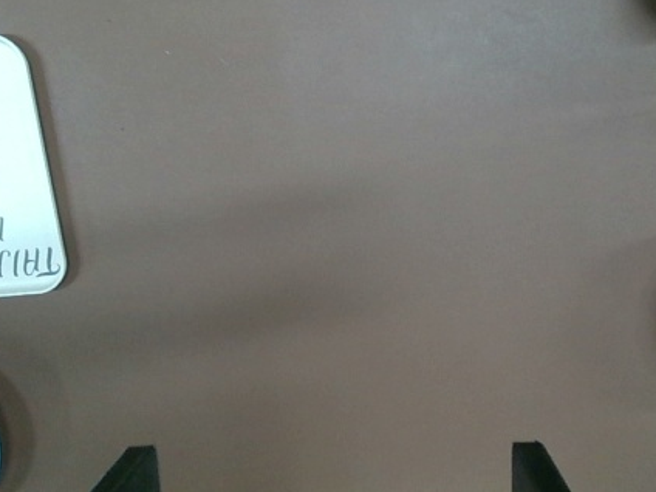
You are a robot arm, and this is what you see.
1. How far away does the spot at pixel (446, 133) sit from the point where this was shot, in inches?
23.6 in.
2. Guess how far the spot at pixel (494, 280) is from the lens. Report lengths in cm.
62.9 cm.
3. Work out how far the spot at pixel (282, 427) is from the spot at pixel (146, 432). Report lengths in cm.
15.6 cm.
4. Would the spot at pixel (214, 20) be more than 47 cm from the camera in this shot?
Yes.
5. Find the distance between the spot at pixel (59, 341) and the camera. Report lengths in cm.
68.5 cm.
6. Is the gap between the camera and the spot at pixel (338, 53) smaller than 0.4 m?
No.
